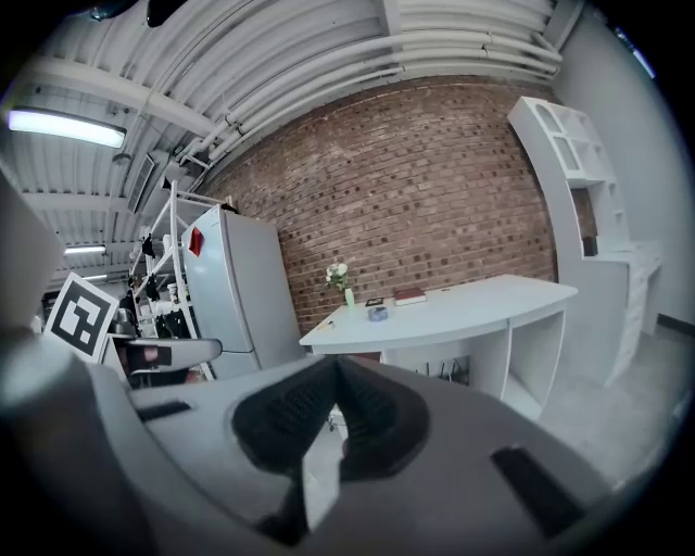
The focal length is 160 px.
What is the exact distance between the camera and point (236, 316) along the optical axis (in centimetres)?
75.3

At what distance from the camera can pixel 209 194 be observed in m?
1.530

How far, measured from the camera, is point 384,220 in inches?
41.86

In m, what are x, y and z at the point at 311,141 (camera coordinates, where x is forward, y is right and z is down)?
(1.128, -0.254, -1.138)

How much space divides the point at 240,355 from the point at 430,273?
4.172 feet

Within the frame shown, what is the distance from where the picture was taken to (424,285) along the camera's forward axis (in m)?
1.040

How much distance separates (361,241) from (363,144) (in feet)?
2.459

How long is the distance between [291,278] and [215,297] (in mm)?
610

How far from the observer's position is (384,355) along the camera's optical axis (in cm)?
61.3

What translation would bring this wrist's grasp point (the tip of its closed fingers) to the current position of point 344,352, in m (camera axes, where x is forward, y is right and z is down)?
(0.556, 0.020, 0.263)

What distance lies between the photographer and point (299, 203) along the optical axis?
3.992ft

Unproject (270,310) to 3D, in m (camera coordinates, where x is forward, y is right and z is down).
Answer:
(1.012, -0.460, 0.209)

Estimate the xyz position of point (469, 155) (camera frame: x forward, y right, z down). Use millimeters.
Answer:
(832, 913, -873)

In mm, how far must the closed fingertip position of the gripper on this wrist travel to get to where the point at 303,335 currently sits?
1344

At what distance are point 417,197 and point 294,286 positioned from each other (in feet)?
3.704

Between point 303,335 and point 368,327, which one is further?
point 303,335

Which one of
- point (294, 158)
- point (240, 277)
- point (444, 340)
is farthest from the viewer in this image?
point (294, 158)

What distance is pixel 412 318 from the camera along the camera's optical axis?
0.643 meters

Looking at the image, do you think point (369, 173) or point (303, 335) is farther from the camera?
point (303, 335)

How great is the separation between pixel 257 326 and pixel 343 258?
71.5cm

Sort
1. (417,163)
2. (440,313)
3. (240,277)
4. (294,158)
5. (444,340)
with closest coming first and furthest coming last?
(444,340) < (440,313) < (240,277) < (417,163) < (294,158)

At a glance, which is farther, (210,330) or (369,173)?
(369,173)

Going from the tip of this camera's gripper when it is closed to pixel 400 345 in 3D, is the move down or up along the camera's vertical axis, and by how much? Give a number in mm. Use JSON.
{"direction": "down", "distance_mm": 181}

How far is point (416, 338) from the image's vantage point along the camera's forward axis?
50.4 cm

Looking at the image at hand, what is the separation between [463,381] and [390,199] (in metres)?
1.402

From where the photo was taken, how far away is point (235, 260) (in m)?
0.805

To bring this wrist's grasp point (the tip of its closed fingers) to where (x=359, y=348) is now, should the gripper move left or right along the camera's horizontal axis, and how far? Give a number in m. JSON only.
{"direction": "right", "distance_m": 0.082}
